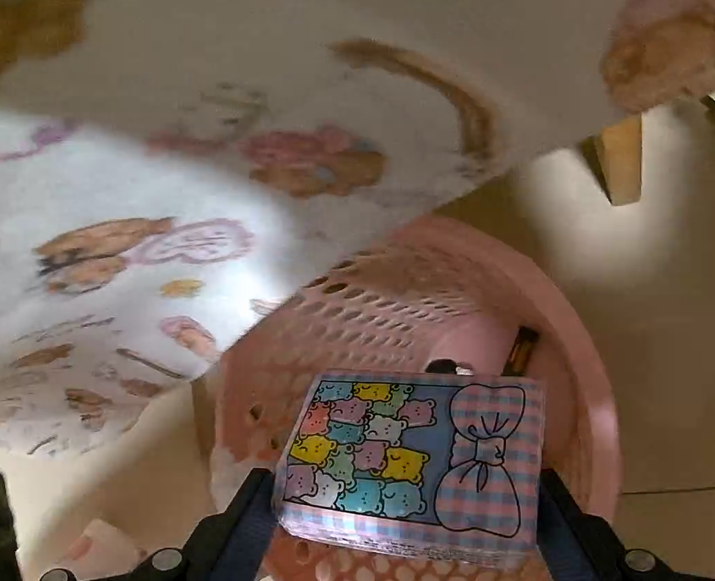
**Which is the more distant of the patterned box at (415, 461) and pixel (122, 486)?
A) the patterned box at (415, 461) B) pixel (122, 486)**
B)

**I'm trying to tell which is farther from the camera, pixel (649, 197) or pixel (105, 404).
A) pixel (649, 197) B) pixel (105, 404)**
A)

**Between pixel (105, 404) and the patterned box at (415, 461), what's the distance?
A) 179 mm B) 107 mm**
A)

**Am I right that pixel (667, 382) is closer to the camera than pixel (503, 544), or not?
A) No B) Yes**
A)

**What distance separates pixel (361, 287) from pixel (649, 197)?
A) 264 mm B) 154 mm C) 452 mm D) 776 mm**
A)

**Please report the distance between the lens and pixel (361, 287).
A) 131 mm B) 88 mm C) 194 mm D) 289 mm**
D)

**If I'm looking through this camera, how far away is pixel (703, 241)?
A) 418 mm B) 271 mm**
B)

